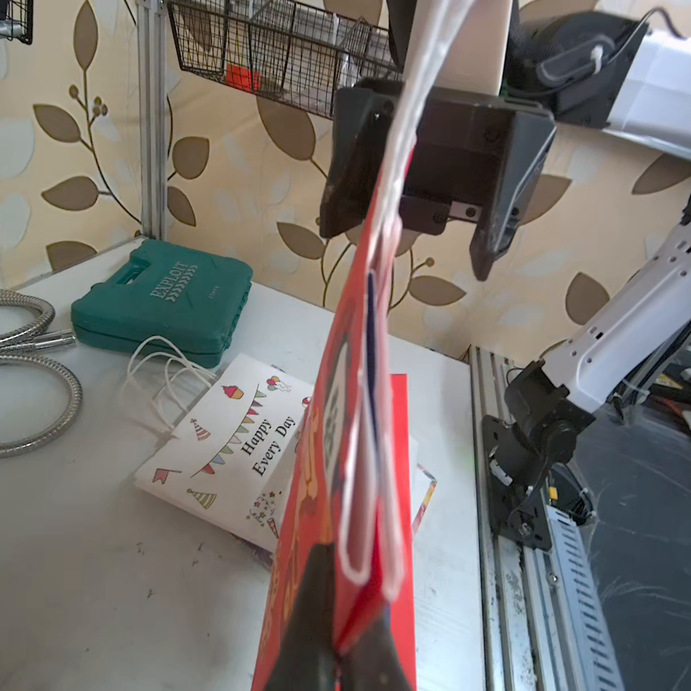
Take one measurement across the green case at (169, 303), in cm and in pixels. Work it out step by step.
Real span: about 19.3 cm
Edges: (93, 285), (236, 320)
Apparent span = sqrt((236 - 93)^2 + (320 - 285)^2) = 147 px
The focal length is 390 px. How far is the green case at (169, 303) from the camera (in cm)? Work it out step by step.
Depth = focal length * real span / apparent span = 390 * 19.3 / 147 = 51.2 cm
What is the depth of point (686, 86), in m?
0.274
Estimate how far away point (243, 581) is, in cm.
33.8
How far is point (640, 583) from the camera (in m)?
0.439
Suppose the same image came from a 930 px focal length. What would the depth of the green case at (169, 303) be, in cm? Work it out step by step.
Depth = focal length * real span / apparent span = 930 * 19.3 / 147 = 122.1 cm
